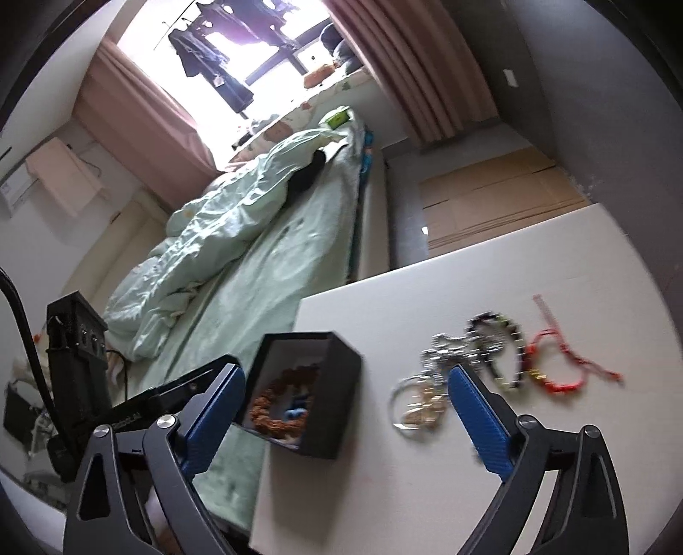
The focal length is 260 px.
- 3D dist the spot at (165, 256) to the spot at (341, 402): 1.252 m
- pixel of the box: (337, 384)
